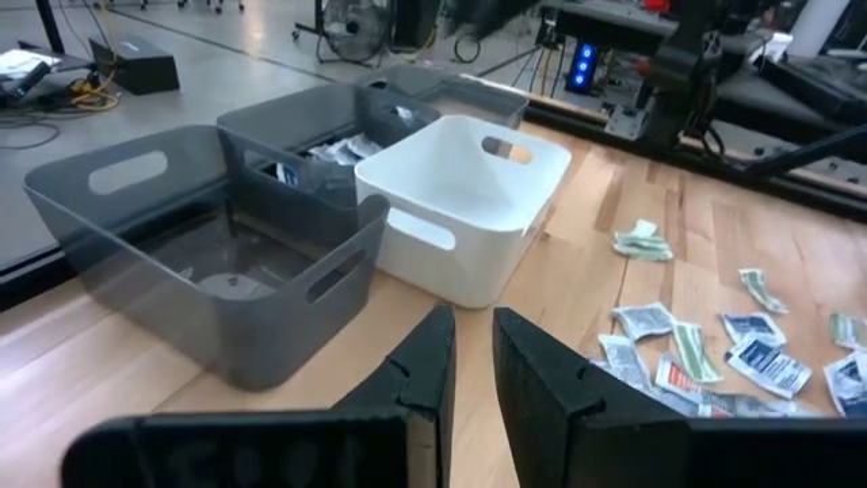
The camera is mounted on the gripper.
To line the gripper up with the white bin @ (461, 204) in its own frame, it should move 2 cm to the right and 7 cm down.
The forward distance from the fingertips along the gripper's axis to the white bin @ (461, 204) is 38 cm.
